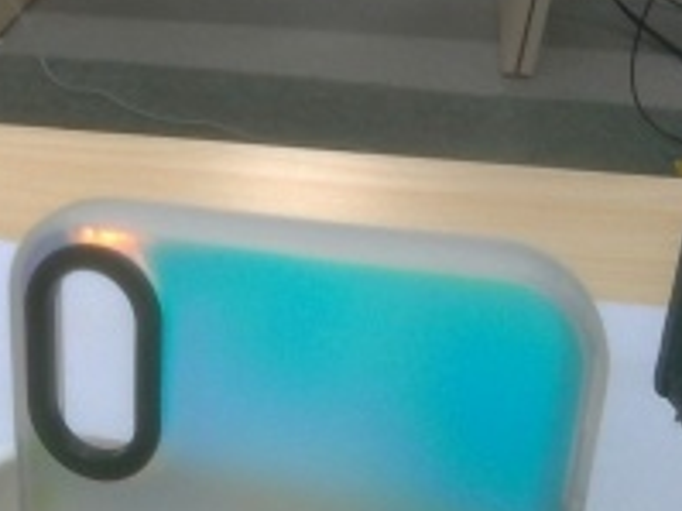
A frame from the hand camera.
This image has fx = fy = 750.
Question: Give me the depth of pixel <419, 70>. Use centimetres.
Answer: Approximately 160.0 centimetres

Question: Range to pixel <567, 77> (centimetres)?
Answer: Approximately 160.6 centimetres

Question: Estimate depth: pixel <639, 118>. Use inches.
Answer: Approximately 59.8 inches

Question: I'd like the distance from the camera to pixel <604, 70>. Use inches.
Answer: Approximately 64.3 inches

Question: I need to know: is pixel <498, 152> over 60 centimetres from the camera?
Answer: Yes

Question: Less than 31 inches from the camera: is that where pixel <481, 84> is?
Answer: No

